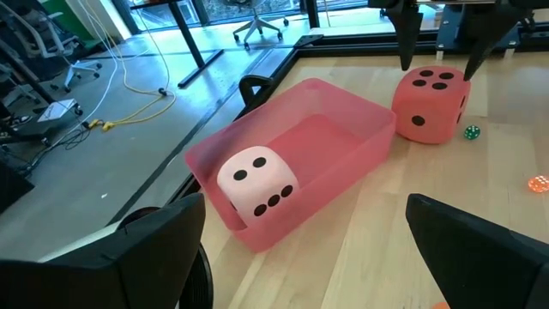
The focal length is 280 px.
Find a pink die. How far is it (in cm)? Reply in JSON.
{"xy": [256, 177], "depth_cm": 32.3}
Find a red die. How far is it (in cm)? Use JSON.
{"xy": [431, 93], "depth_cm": 35.7}
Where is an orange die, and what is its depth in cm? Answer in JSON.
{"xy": [534, 185], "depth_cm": 31.5}
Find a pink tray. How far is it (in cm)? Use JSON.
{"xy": [322, 127], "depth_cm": 48.2}
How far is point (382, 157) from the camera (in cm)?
38.7
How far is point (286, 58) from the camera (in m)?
0.67
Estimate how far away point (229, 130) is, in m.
0.44
